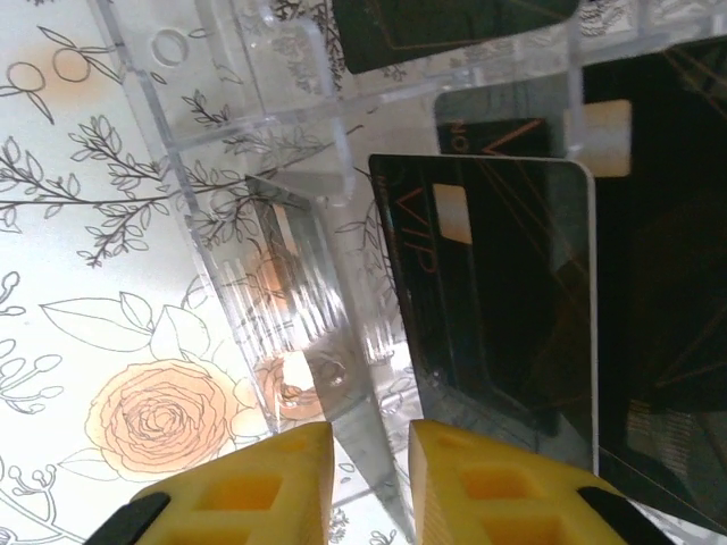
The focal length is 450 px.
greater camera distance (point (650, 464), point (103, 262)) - point (103, 262)
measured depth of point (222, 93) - 0.107 m
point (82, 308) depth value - 0.110 m
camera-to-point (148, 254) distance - 0.112 m
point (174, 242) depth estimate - 0.113 m
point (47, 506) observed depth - 0.122 m
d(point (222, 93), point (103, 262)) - 0.051 m
